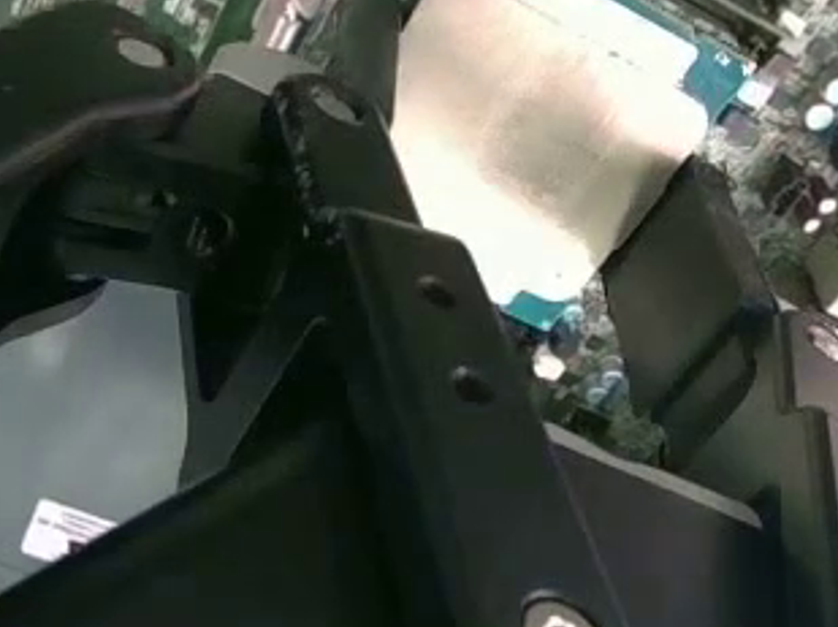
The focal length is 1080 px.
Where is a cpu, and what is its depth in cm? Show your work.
Location: (532, 142)
Edges: (399, 45), (652, 203)
Size in the image = √((652 - 399)² + (203 - 45)²) = 298 px
Real size ≈ 4.2 cm
Distance from the camera = focal length × real size / size in the image = 1080 × 4.2 / 298 = 15.2 cm
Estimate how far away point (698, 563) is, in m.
0.084
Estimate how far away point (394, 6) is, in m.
0.141
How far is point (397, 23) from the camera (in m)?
0.138
